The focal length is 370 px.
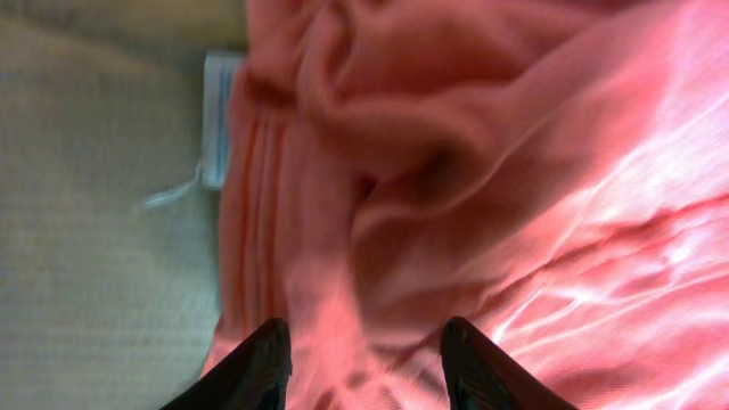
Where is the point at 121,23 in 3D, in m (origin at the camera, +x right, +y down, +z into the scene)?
(-0.058, -0.043, 0.085)

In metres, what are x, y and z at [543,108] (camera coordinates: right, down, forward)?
(0.046, -0.025, 0.096)

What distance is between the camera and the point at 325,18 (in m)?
0.087

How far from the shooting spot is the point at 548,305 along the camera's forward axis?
0.382ft

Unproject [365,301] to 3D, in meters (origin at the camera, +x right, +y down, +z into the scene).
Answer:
(-0.001, 0.028, 0.108)

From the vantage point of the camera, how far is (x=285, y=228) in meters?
0.099

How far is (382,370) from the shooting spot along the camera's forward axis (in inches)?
4.55

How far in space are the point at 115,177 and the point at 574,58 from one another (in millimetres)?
122

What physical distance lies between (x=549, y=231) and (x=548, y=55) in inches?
1.91

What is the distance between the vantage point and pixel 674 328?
0.124 m

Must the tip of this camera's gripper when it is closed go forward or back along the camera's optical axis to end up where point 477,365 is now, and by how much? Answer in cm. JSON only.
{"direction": "back", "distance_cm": 2.7}

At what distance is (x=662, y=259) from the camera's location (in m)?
0.116

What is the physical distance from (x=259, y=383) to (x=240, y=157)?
5.3 centimetres

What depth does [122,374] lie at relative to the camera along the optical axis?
108 millimetres

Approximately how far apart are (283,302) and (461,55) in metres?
0.082

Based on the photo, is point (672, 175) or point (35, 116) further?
point (672, 175)

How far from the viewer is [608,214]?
0.362 ft

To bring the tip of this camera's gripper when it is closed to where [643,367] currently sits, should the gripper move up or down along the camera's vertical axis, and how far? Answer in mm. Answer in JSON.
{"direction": "down", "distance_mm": 22}

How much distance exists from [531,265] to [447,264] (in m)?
0.027

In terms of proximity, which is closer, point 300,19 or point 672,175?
point 300,19

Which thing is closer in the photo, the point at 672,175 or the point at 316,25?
the point at 316,25

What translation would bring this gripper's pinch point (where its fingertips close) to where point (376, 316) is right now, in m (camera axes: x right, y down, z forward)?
(0.004, -0.001, 0.014)

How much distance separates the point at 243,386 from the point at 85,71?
0.082 metres

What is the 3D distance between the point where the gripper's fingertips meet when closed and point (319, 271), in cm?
2.1

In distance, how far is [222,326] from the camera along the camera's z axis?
0.351ft
